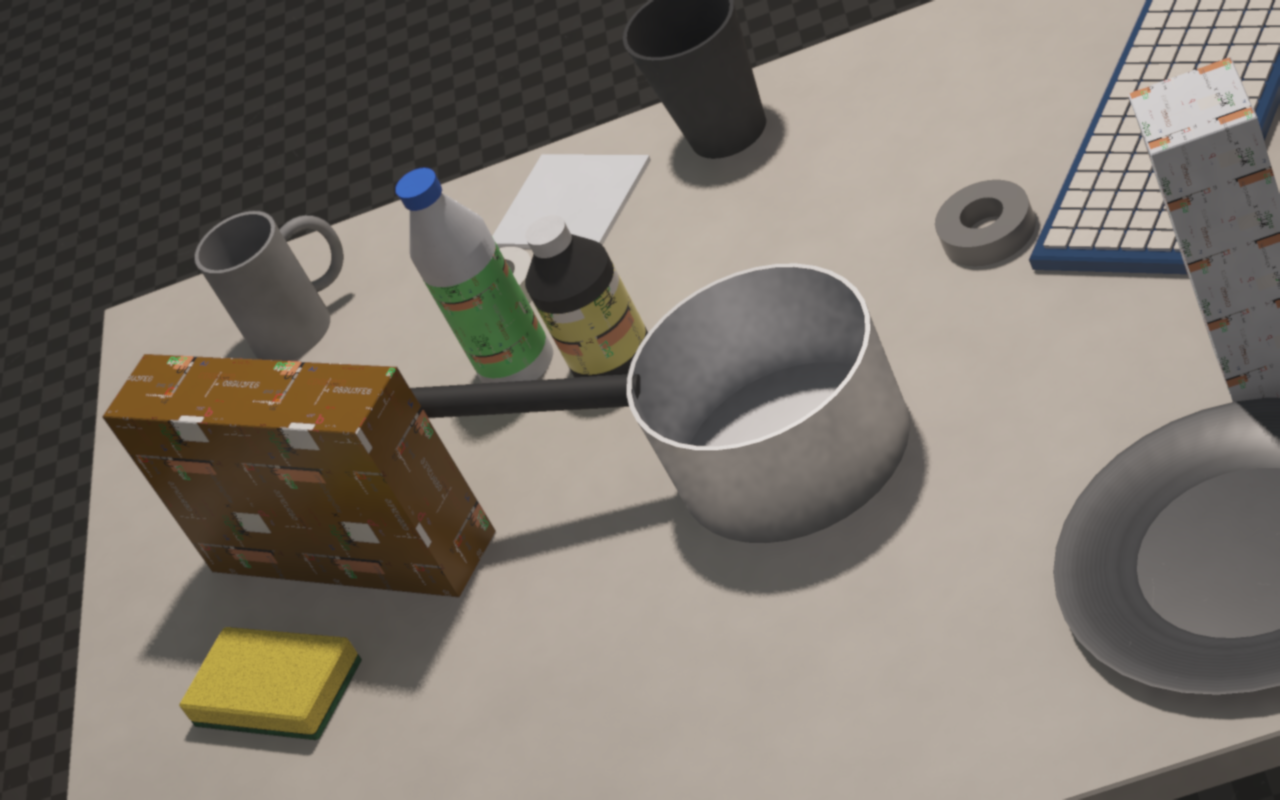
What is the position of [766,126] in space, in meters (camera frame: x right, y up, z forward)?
(0.098, 0.212, 2.191)

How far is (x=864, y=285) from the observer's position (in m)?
2.017

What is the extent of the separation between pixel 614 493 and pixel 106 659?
15.50 inches

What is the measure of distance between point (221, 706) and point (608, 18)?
180.6 cm

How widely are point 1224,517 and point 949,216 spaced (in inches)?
14.36

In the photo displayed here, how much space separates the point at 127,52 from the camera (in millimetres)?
3956

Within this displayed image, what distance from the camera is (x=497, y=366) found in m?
2.063

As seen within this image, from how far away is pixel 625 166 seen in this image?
2213 mm

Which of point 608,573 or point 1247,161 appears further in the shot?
point 608,573

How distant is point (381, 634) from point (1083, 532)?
1.635 feet

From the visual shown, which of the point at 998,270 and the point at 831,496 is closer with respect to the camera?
the point at 831,496

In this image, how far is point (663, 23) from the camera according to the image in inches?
85.63

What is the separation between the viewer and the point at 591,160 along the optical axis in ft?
7.334

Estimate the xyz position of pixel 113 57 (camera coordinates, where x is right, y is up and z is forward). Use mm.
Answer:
(-737, 479, 3961)

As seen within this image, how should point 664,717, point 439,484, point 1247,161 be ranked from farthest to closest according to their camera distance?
point 439,484 > point 664,717 > point 1247,161

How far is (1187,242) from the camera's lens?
170.1 centimetres

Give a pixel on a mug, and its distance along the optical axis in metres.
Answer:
(269,282), 2.160 metres

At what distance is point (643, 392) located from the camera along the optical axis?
190.5cm
